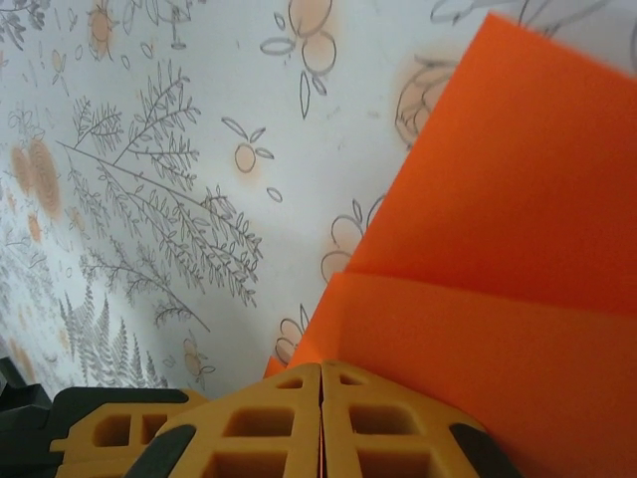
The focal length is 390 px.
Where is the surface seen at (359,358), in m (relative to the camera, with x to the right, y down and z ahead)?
(0.008, 0.025, 0.083)

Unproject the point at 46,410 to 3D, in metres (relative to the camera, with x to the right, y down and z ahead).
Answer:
(-0.081, 0.051, 0.116)

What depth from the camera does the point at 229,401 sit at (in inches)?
2.85

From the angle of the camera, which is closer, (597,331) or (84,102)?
(597,331)

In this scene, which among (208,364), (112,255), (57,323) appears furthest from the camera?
(57,323)

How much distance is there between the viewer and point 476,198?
6.4cm

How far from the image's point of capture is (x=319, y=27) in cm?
8.6

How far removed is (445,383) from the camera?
0.069m

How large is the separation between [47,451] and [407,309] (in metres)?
0.106

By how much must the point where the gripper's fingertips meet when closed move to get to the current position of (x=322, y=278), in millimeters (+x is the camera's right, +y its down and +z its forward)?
(0, -24, 9)

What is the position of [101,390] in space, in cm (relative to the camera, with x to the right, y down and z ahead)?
(-7.1, 5.0, 12.7)

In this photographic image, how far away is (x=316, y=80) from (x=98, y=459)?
0.380 ft

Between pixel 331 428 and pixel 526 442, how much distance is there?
31 mm

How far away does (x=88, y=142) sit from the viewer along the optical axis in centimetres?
17.7

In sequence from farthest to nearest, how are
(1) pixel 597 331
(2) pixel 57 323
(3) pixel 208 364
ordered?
1. (2) pixel 57 323
2. (3) pixel 208 364
3. (1) pixel 597 331

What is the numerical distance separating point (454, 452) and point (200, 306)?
110 millimetres

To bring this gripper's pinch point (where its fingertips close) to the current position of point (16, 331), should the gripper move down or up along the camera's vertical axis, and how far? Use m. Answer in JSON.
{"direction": "down", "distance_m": 0.057}

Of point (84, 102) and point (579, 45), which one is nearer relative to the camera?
point (579, 45)

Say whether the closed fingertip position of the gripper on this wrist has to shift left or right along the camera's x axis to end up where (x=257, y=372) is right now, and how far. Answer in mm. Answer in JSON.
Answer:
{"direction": "left", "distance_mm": 22}

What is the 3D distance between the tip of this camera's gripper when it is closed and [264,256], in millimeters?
40

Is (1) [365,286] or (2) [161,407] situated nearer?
(1) [365,286]

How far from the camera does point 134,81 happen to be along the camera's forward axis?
5.49 inches

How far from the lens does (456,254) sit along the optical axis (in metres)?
0.068

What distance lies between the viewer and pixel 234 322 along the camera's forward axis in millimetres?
134

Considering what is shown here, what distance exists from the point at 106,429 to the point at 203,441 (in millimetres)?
82

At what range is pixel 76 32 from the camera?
16.0cm

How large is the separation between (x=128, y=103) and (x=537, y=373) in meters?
0.153
